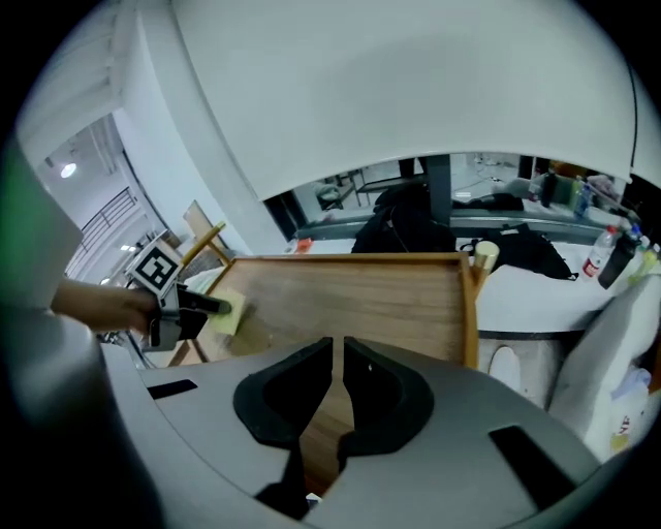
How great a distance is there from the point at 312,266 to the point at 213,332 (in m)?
0.281

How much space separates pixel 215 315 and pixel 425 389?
34.6 cm

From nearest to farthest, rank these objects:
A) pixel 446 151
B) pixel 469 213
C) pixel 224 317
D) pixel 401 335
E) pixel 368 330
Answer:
1. pixel 401 335
2. pixel 368 330
3. pixel 224 317
4. pixel 446 151
5. pixel 469 213

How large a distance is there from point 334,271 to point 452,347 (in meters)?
0.200

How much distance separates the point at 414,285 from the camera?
0.188 meters

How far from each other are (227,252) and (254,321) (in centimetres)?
93.1

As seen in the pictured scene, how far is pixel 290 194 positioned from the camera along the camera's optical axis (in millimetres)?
1019

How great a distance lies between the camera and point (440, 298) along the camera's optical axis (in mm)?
162

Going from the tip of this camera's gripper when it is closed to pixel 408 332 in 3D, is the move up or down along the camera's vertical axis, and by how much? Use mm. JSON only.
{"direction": "down", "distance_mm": 23}

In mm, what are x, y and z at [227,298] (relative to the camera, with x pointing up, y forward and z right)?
(-76, 287, -233)

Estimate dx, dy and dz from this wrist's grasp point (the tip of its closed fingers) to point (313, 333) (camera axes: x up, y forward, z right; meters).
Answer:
(-0.043, 0.094, -0.026)

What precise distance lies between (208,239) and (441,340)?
615mm

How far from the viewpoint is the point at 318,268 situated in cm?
28.9

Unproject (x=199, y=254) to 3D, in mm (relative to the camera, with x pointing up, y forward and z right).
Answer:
(52, 850, -925)

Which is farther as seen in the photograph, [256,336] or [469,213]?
[469,213]

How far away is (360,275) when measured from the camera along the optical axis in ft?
0.780

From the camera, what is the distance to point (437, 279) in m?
0.179

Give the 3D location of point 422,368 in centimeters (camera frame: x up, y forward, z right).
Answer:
(-5.4, 6.5, 4.3)

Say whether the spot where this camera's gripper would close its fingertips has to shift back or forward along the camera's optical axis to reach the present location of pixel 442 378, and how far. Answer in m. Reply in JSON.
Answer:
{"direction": "back", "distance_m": 0.053}

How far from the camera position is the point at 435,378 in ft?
0.181

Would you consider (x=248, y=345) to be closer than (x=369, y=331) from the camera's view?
No

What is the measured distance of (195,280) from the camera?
2.611 feet

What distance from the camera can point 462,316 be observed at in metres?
0.135

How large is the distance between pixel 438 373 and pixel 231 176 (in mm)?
1003

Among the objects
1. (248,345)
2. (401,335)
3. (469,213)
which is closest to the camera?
(401,335)

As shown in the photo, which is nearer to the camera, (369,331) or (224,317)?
(369,331)

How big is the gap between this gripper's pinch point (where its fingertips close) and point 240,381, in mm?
66
